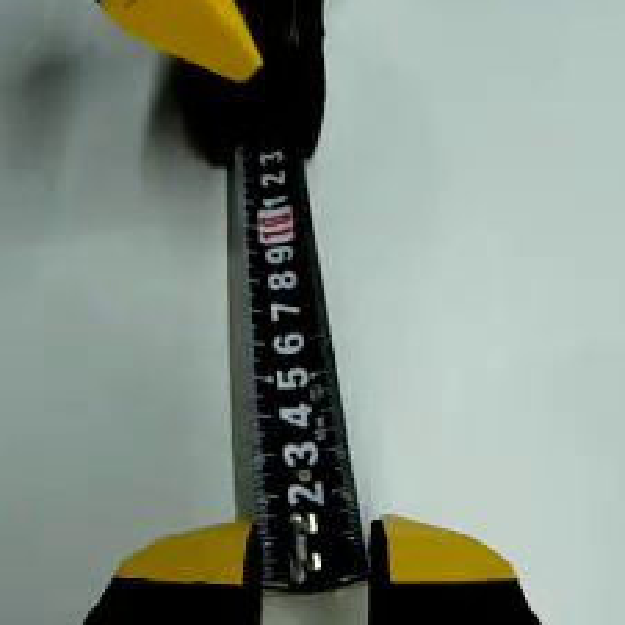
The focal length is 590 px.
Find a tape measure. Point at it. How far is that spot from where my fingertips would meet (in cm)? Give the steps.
Where the fingertips would meet: pixel (334, 496), depth ≈ 12.5 cm
Tape measure: pixel (300, 465), depth ≈ 12.4 cm
Ahead = object depth - fingertip depth = 12.4 - 12.5 = -0.1 cm
Right of the fingertips ≈ -0.8 cm
Down from the fingertips ≈ -0.9 cm
Straight-line distance = sqrt(ahead^2 + right^2 + down^2) = sqrt((-0.1)^2 + (-0.8)^2 + (-0.9)^2) = 1.2 cm
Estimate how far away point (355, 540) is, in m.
0.11
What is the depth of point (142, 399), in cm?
15.4
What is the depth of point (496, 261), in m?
0.18
